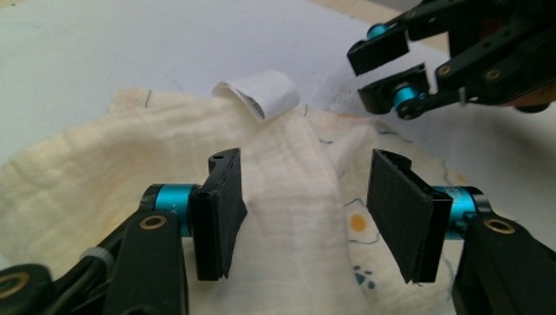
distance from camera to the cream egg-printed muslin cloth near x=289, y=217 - 14.0 centimetres
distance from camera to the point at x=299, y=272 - 11.7 centimetres
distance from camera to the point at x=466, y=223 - 7.4 centimetres
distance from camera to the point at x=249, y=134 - 17.1 centimetres
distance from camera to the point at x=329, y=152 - 17.5 centimetres
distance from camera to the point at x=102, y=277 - 6.2 centimetres
